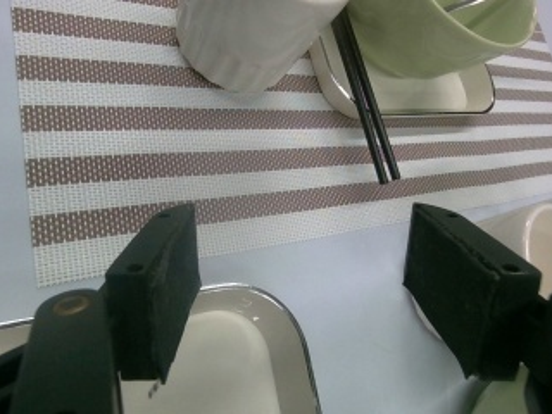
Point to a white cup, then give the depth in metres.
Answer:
[245,38], 0.149 metres

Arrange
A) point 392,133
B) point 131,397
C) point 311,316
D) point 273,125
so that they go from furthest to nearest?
point 392,133 → point 273,125 → point 311,316 → point 131,397

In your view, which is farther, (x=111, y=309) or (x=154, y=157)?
(x=154, y=157)

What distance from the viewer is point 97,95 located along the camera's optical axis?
15.7 cm

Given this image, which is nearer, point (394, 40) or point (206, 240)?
point (206, 240)

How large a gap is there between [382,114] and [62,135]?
0.542 feet

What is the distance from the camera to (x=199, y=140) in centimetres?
17.4

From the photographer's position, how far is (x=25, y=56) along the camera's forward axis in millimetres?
148

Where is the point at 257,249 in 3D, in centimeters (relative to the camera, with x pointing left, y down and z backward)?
(0.8, 1.9, -17.2)

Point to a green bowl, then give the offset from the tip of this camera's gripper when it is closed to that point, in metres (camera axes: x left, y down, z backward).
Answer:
[437,35], offset (-0.073, -0.092, -0.072)

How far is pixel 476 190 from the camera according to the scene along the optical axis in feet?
0.86

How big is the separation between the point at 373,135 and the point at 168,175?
0.344 feet

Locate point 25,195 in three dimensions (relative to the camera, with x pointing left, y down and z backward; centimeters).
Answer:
(9.3, -0.4, -13.5)

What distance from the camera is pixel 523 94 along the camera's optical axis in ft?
1.09

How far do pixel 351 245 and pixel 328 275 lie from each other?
0.02 metres

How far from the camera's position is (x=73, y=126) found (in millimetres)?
149

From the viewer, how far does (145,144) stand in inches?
6.35

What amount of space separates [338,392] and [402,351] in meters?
0.04

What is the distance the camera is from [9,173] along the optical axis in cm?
13.5
